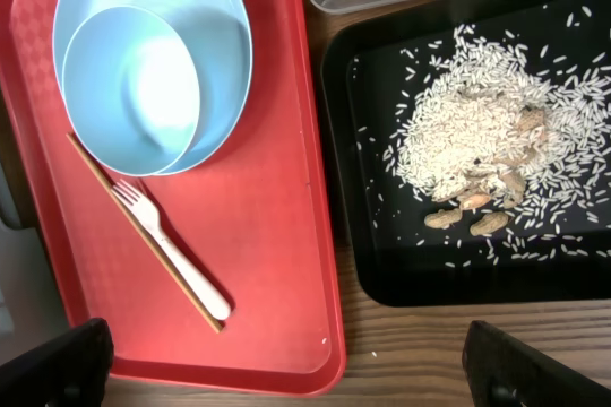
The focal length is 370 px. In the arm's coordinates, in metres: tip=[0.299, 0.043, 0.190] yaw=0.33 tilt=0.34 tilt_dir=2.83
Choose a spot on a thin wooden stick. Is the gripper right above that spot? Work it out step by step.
Thin wooden stick: at (140, 231)
Going straight down, the gripper lands at: (358, 196)
Gap right in the image: about -0.201 m
Gap up in the image: about -0.050 m
Image right, in the arm's axes = (cos(yaw), sin(yaw)) = (cos(0.33), sin(0.33)) = (0.946, 0.324)
Image up, in the arm's axes = (-sin(yaw), cos(yaw)) = (-0.324, 0.946)
Move = gap right * image right + gap up * image up = -0.201 * (0.946, 0.324) + (-0.050) * (-0.324, 0.946) = (-0.174, -0.112) m
Target = tip + move = (0.299, 0.043) + (-0.174, -0.112) = (0.125, -0.069) m
Distance to move = sqrt((-0.174)^2 + (-0.112)^2) = 0.207 m
Lined up (within 0.02 m)? 0.207 >= 0.02, so no
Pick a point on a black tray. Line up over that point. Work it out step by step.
Black tray: at (405, 276)
Going straight down, the gripper lands at: (358, 196)
Gap right in the image: about 0.039 m
Gap up in the image: about -0.063 m
Image right, in the arm's axes = (cos(yaw), sin(yaw)) = (cos(0.33), sin(0.33)) = (0.946, 0.324)
Image up, in the arm's axes = (-sin(yaw), cos(yaw)) = (-0.324, 0.946)
Move = gap right * image right + gap up * image up = 0.039 * (0.946, 0.324) + (-0.063) * (-0.324, 0.946) = (0.057, -0.047) m
Target = tip + move = (0.299, 0.043) + (0.057, -0.047) = (0.356, -0.004) m
Distance to move = sqrt(0.057^2 + (-0.047)^2) = 0.074 m
Lined up before the move (within 0.02 m)? 0.074 >= 0.02, so no
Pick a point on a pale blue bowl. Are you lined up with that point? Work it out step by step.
Pale blue bowl: at (130, 88)
Going straight down, the gripper lands at: (358, 196)
Gap right in the image: about -0.200 m
Gap up in the image: about 0.079 m
Image right, in the arm's axes = (cos(yaw), sin(yaw)) = (cos(0.33), sin(0.33)) = (0.946, 0.324)
Image up, in the arm's axes = (-sin(yaw), cos(yaw)) = (-0.324, 0.946)
Move = gap right * image right + gap up * image up = -0.200 * (0.946, 0.324) + 0.079 * (-0.324, 0.946) = (-0.215, 0.010) m
Target = tip + move = (0.299, 0.043) + (-0.215, 0.010) = (0.084, 0.053) m
Distance to move = sqrt((-0.215)^2 + 0.010^2) = 0.215 m
Lined up (within 0.02 m)? 0.215 >= 0.02, so no
